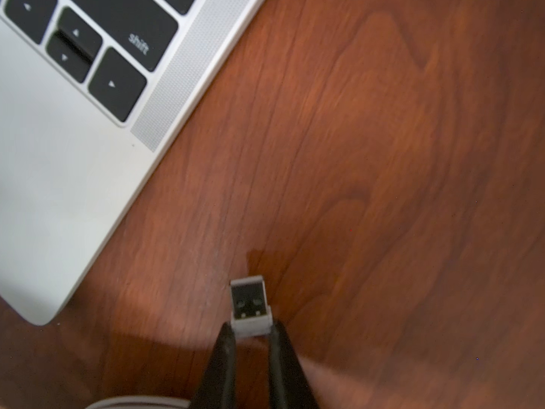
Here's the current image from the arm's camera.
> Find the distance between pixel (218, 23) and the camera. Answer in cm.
7.5
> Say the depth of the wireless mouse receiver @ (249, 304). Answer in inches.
3.6
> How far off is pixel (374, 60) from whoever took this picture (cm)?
7.9
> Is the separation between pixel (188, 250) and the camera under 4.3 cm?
No
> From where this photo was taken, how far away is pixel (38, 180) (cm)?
9.4
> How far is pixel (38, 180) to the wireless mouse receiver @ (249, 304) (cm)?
9.4
